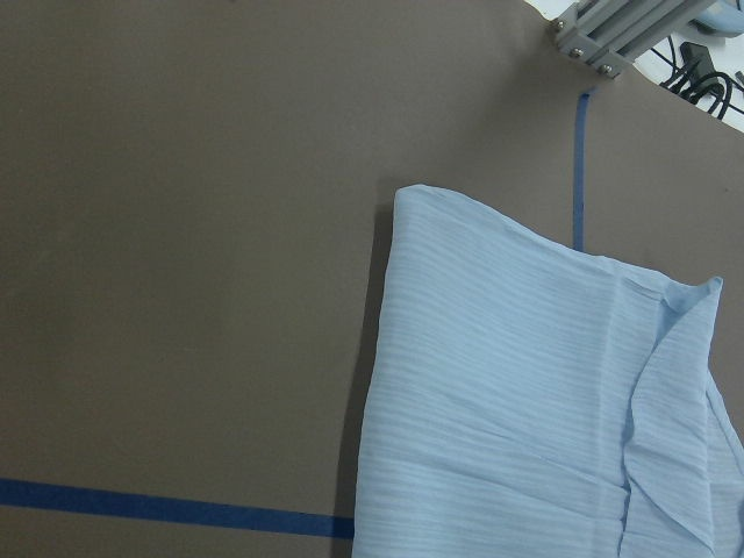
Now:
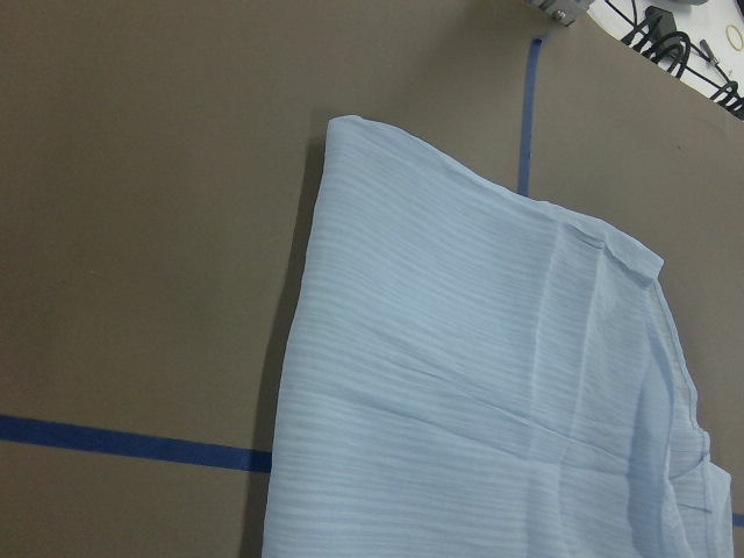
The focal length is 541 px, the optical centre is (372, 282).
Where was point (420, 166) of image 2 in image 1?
[482, 229]
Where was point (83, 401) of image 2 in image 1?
[182, 476]
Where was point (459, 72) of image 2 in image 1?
[514, 132]
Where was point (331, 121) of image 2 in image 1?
[399, 191]
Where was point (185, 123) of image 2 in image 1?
[266, 201]
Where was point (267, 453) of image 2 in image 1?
[349, 520]
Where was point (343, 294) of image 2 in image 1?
[416, 360]
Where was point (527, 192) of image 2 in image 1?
[582, 245]
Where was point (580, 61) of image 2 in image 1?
[628, 112]
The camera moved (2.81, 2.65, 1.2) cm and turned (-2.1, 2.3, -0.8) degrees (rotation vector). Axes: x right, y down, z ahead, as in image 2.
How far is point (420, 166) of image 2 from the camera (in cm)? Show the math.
Match in image 1: (482, 229)
Lens distortion: small
With the camera's turn undone = (482, 229) rotated by (2.1, -2.3, 0.8) degrees = (461, 211)
Disparity in y = 211 − 166 = 45 px
Pixels from centre = 211 − 282 = -71 px
Depth = (focal length × move down − pixels from centre × move ahead) ÷ disparity = (541 × 2.65 − (-71) × 1.2) ÷ 45 = (1433.65 − (-85.2)) ÷ 45 = 1518.85 ÷ 45 = 33.8 cm
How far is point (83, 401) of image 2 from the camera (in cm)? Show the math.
Match in image 1: (182, 476)
Lens distortion: small
With the camera's turn undone = (182, 476) rotated by (2.1, -2.3, 0.8) degrees = (157, 454)
Disparity in x = 157 − 83 = 74 px
Pixels from centre = 157 − 372 = -215 px
Depth = (focal length × move right − pixels from centre × move ahead) ÷ disparity = (541 × 2.81 − (-215) × 1.2) ÷ 74 = (1520.21 − (-258)) ÷ 74 = 1778.21 ÷ 74 = 24.0 cm
